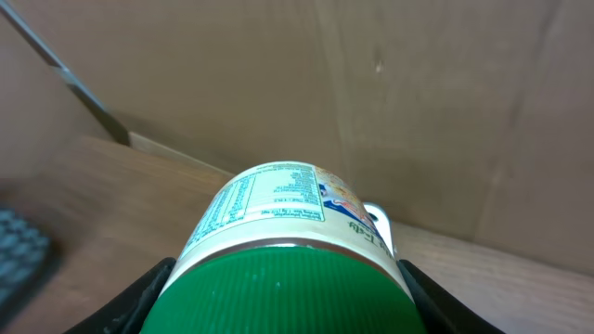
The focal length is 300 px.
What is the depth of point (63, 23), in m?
0.470
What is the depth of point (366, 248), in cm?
7.3
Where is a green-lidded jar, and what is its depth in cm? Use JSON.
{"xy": [285, 269], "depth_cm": 6.0}
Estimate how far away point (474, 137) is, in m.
0.245
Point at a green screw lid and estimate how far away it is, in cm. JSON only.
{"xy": [264, 290], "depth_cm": 5.6}
